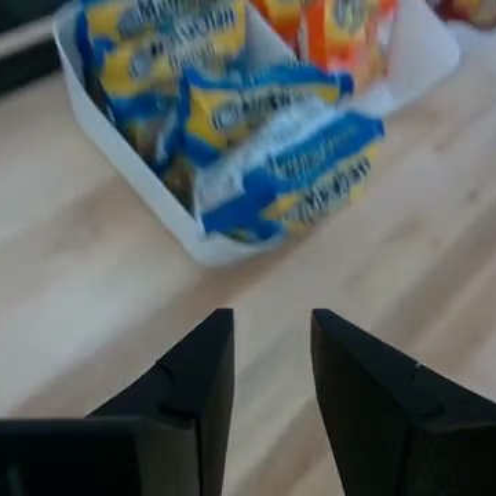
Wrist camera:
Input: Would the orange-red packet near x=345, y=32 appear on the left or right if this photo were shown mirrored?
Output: left
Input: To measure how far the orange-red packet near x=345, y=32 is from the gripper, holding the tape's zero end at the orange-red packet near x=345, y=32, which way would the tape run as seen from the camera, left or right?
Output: left
